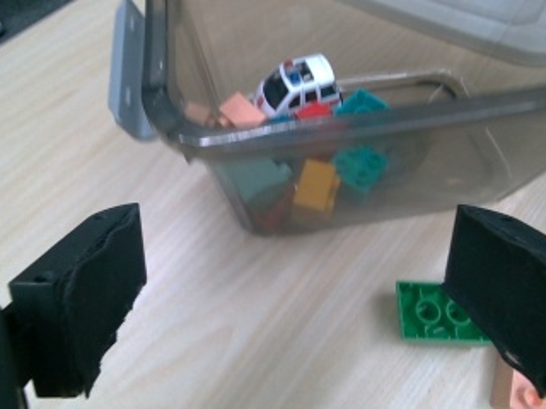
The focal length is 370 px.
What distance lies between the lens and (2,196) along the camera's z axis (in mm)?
275

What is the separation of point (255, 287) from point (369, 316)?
2.82 inches

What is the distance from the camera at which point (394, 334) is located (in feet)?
0.717

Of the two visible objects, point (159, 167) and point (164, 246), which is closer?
point (164, 246)

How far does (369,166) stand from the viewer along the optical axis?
6.66 inches

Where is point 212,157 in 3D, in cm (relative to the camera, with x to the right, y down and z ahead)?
(-2.2, -1.7, 13.2)

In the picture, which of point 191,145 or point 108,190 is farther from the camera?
point 108,190

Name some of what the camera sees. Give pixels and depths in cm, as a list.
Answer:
- white toy car (297, 82): 25.6 cm

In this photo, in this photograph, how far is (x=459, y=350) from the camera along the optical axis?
214 mm

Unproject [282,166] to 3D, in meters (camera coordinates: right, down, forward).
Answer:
(0.004, -0.016, 0.159)

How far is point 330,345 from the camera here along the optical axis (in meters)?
0.218

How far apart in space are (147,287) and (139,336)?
0.031 meters

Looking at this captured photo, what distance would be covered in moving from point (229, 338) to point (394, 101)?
0.218 m

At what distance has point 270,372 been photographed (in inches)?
8.36

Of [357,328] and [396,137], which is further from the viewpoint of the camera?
[357,328]

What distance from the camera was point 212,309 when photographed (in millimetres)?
230

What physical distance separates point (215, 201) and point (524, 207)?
210 mm

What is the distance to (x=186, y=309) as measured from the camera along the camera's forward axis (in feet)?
0.757
